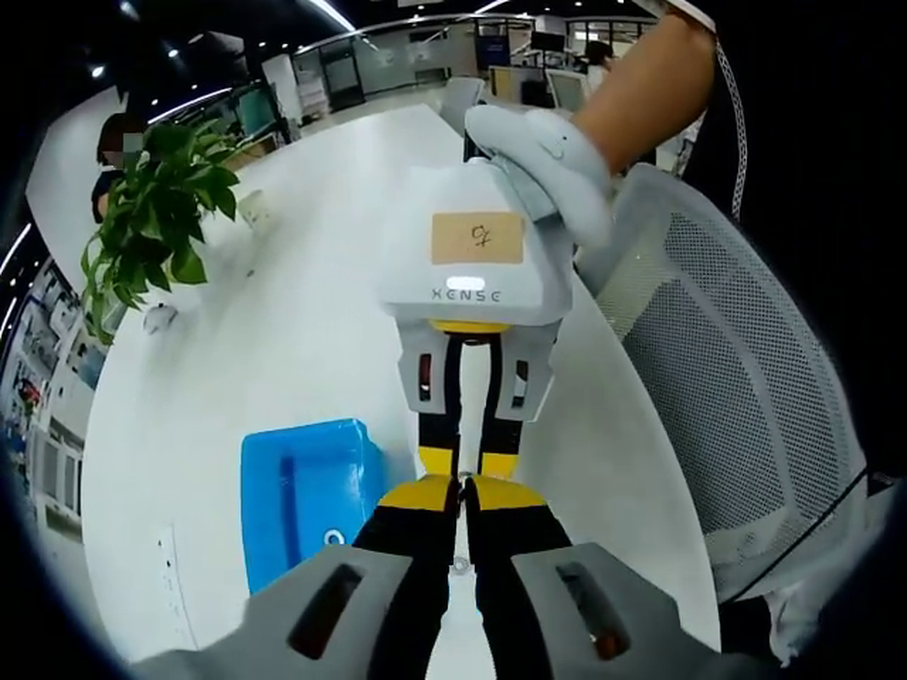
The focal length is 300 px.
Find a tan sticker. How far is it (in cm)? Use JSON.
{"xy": [464, 237], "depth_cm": 8.0}
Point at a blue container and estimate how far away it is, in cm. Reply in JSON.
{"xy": [309, 478], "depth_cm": 22.7}
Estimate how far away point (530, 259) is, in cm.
7.9
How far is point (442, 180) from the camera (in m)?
0.08
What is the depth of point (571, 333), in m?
0.29
